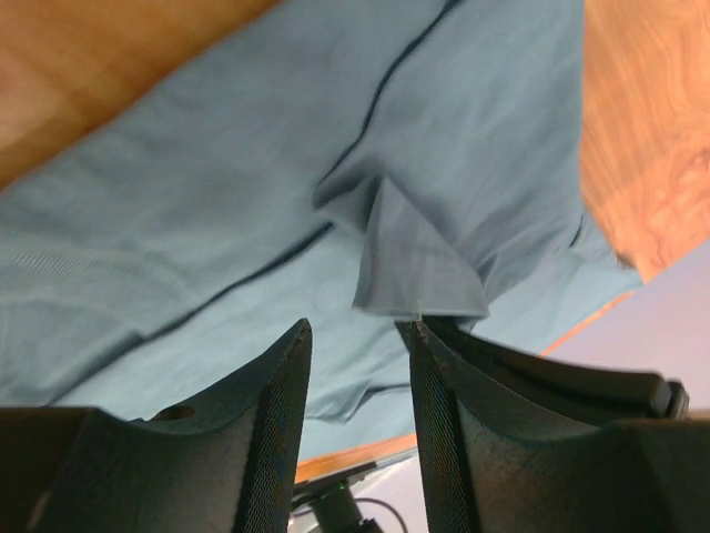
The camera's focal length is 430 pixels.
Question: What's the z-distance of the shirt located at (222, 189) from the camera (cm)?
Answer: 13 centimetres

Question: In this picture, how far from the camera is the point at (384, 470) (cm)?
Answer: 82 centimetres

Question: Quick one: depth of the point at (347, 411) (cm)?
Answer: 34 centimetres

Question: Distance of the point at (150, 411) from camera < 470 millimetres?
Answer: Yes

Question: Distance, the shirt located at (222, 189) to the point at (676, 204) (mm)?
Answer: 434 millimetres

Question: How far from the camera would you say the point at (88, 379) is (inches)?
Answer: 7 inches

